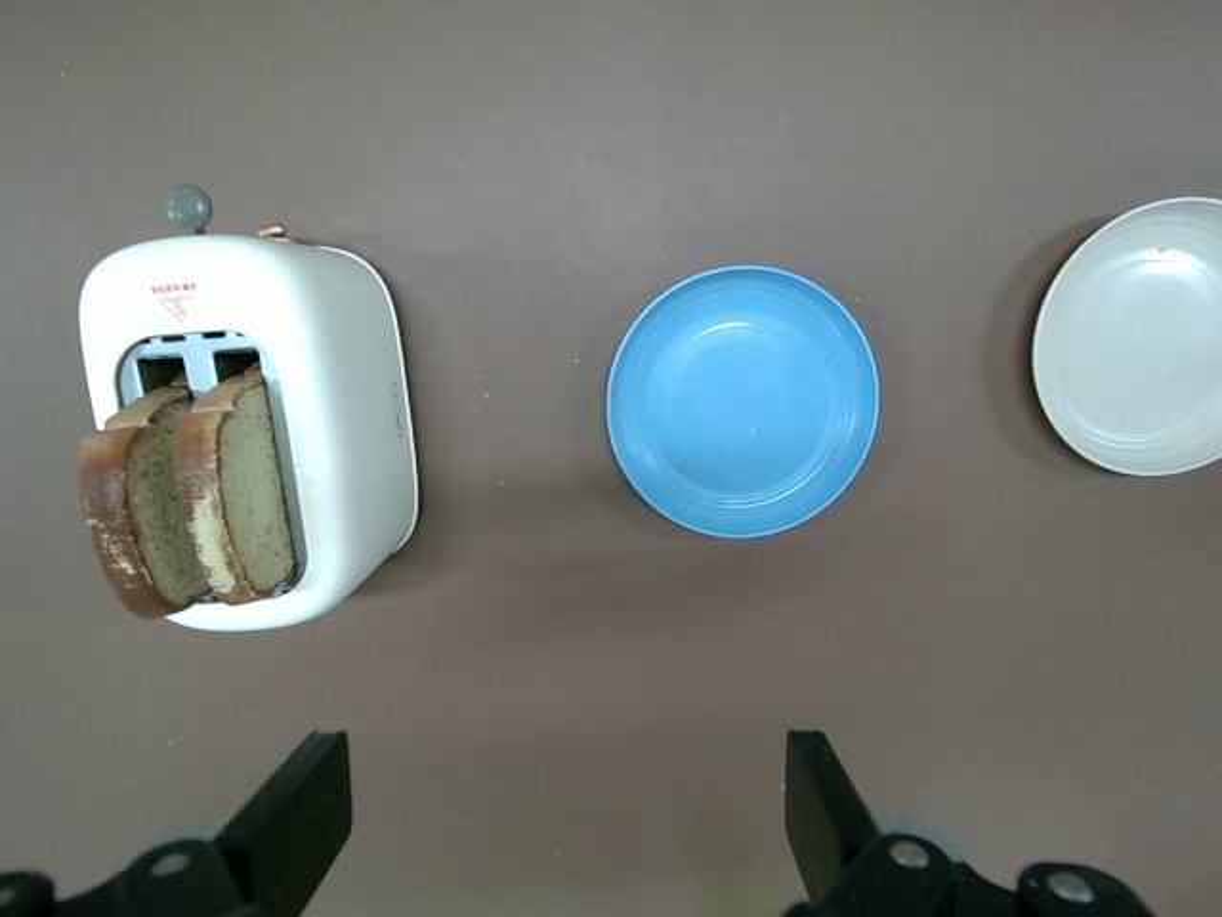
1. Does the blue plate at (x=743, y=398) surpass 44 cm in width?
nope
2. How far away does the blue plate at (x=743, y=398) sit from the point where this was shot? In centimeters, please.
55.7 cm
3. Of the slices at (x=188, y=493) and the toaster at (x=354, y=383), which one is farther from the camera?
the toaster
